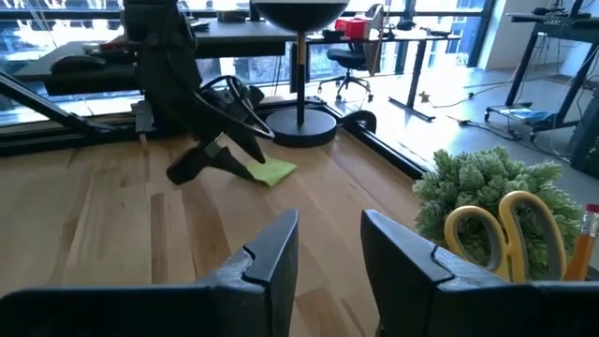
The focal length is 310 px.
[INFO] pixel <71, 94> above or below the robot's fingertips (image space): above
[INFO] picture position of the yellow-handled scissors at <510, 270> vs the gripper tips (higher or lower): lower
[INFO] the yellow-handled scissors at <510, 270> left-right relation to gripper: right
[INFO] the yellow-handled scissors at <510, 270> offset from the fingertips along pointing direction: 0.074 m
